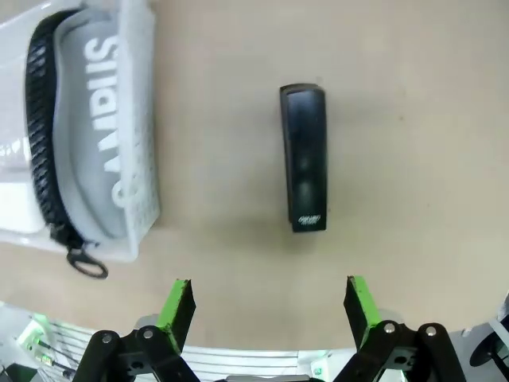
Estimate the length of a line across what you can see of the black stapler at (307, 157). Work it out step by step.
Physical size ≈ 3.1 cm
Opposite edges: (284, 159), (327, 156)
Size in pixels = √((327 − 284)² + (159 − 156)²) = 43 px
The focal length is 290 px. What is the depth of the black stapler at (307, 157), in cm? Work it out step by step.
Distance = focal length × physical size / size in pixels = 290 × 3.1 / 43 = 20.9 cm
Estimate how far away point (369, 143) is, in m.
0.24
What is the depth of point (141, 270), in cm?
29.2
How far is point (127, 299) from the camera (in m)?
0.31
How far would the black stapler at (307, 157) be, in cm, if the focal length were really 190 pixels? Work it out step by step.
Distance = focal length × physical size / size in pixels = 190 × 3.1 / 43 = 13.7 cm
